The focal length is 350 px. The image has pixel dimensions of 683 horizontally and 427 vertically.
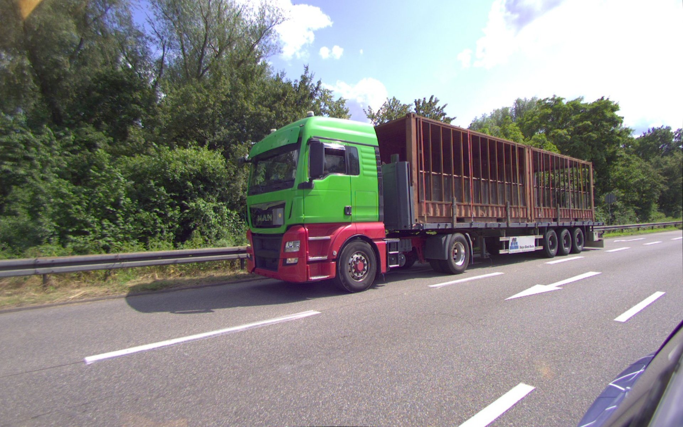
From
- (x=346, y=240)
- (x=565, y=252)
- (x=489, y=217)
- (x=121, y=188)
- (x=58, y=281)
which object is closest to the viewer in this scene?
(x=346, y=240)

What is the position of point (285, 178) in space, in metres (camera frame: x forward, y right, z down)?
(7.23, -1.07, -0.61)

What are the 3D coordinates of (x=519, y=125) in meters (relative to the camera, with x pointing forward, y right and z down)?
(38.40, 19.87, -8.80)

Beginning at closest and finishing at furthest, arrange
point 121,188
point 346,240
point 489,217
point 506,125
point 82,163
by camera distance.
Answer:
point 346,240
point 489,217
point 121,188
point 82,163
point 506,125

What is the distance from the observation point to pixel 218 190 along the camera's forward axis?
1340 centimetres

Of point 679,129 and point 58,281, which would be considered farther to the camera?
point 679,129

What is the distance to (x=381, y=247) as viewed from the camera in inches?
294

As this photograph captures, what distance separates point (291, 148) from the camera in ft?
23.6

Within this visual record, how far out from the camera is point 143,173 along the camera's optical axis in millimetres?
12423

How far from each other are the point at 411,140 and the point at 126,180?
964cm

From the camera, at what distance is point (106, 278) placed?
7878mm

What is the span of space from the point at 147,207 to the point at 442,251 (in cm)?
936

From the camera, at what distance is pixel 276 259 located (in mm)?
7333

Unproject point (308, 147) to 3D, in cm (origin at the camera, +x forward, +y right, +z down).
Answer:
(662, -53, -111)

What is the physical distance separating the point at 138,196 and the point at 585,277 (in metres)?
13.0

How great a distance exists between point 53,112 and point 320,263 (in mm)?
21535

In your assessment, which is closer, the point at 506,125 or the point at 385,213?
the point at 385,213

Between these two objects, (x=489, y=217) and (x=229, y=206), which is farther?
(x=229, y=206)

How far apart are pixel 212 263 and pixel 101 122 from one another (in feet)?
51.0

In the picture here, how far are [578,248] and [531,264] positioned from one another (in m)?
5.20

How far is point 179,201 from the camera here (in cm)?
1225

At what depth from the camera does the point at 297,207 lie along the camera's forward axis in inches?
256

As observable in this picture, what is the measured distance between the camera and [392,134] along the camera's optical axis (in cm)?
1068
